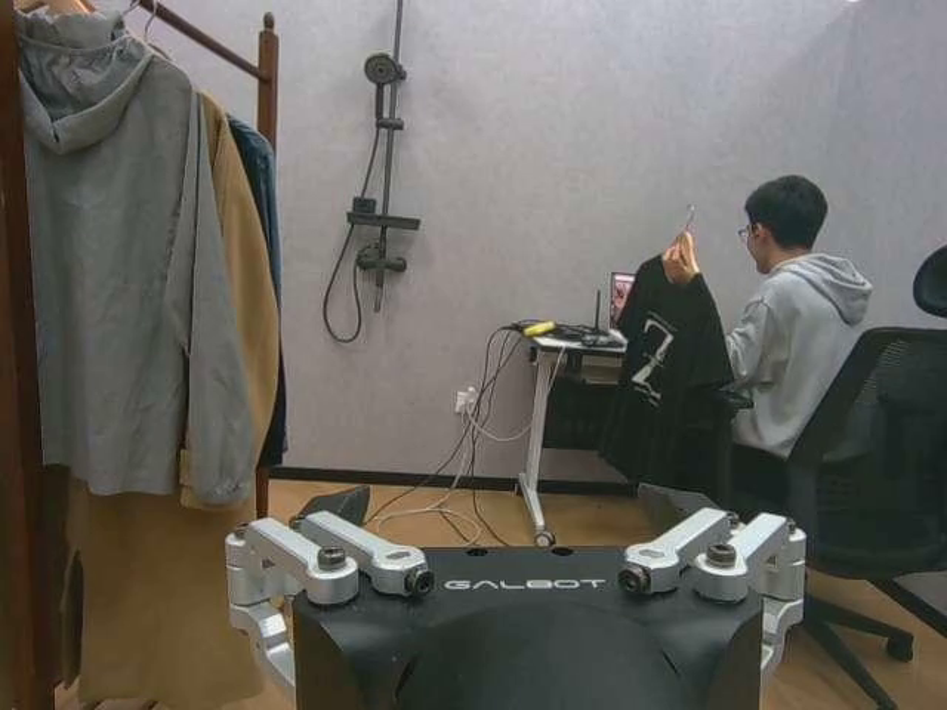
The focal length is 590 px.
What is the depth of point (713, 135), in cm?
241.5
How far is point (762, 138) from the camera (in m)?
2.437
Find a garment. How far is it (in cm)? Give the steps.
Location: (790, 343)
Endpoints: (734, 434), (839, 259)
Apparent size = √((839 - 734)² + (434 - 259)²) = 204 px
Real size ≈ 53.2 cm
Distance from the camera = focal length · real size / apparent size = 590 · 53.2 / 204 = 153.9 cm
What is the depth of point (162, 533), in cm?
97.5
